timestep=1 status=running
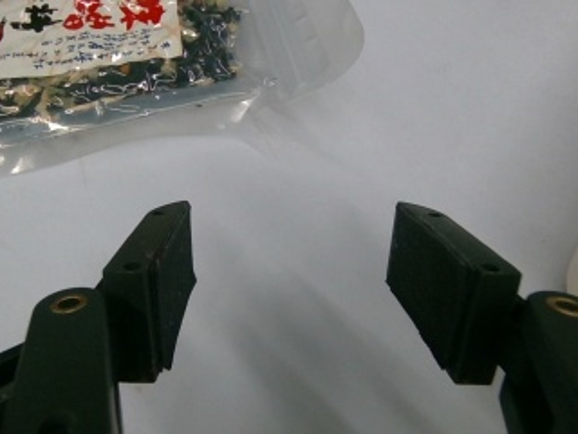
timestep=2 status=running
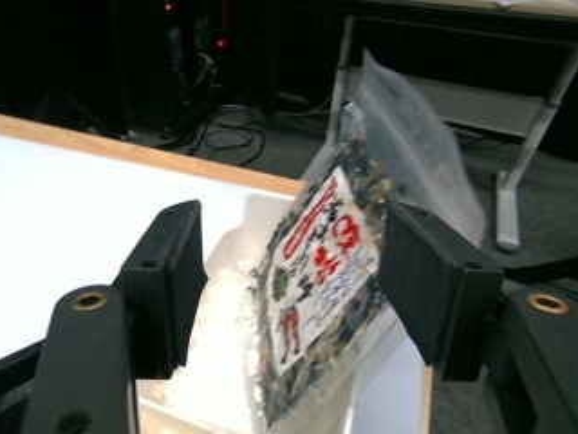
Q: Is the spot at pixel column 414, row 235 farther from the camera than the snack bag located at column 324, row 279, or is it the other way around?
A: The snack bag located at column 324, row 279.
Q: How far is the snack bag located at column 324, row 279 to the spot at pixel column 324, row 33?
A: 1.819 m.
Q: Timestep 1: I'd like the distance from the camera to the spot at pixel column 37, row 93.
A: 0.156 m.
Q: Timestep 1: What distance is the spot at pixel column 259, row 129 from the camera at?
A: 0.170 m.
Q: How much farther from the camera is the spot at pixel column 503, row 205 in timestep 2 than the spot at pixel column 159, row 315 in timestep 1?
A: 1.425 m.
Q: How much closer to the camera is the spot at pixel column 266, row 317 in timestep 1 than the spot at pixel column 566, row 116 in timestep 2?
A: 1.608 m.
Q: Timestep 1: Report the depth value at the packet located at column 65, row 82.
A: 0.159 m.
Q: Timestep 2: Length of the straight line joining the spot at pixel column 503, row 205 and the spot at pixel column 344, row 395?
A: 1.484 m.
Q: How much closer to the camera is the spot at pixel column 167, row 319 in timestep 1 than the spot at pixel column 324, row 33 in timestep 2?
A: 1.760 m.
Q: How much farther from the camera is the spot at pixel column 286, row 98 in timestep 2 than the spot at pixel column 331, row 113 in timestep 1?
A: 1.930 m.
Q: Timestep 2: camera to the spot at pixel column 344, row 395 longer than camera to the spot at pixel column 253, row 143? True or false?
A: False.
